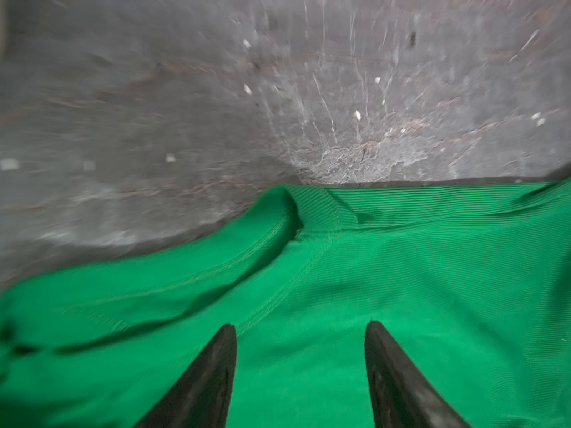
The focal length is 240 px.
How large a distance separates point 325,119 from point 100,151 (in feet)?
0.430

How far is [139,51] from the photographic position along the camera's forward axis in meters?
0.135

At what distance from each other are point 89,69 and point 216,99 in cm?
6.5

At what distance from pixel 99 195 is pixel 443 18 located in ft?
0.829

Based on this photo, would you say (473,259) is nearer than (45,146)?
No

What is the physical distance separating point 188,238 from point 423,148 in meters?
0.172

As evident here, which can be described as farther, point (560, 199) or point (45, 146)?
point (560, 199)

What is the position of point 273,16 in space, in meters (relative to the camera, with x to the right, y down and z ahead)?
(-0.007, -0.113, 0.145)

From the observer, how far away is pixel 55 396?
0.143m

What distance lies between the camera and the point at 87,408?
146mm

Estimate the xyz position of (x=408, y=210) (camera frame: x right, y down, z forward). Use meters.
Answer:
(0.090, -0.002, 0.169)

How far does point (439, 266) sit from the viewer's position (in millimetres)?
178

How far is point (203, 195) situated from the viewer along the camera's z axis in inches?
5.80

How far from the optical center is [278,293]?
0.158 m

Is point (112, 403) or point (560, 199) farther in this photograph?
point (560, 199)

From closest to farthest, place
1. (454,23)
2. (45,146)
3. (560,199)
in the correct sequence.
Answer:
(45,146) → (454,23) → (560,199)

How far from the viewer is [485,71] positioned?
0.175 m

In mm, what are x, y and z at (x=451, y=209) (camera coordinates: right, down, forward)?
(127, -3, 176)

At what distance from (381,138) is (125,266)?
6.96 inches

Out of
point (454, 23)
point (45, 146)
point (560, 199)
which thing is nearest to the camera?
point (45, 146)

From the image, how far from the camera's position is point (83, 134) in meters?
0.135

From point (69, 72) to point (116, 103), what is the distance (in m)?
0.025

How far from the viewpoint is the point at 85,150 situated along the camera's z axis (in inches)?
5.33
